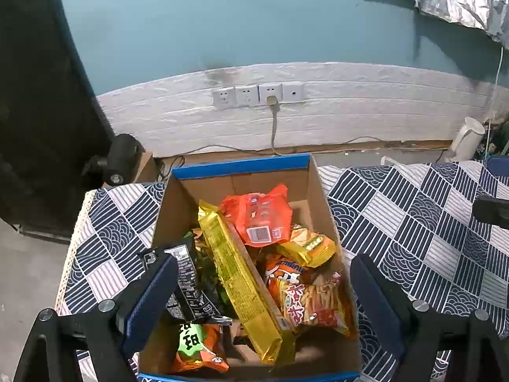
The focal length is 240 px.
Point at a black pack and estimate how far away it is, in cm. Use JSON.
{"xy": [185, 280], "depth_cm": 23.3}
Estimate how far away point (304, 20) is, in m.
0.631
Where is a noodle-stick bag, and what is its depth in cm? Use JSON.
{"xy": [315, 304], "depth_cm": 21.6}
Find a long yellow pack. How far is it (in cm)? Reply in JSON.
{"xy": [242, 285], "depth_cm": 23.7}
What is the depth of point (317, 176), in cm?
33.0
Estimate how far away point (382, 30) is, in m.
0.628
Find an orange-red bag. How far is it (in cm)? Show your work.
Location: (261, 218)
Edge pixels: (252, 192), (264, 247)
Span in the image = √((264 − 252)² + (247 − 192)²) = 56 px
True span ≈ 7.5 cm
Distance from the camera = focal length × true span / span in the image = 240 × 7.5 / 56 = 32.1 cm
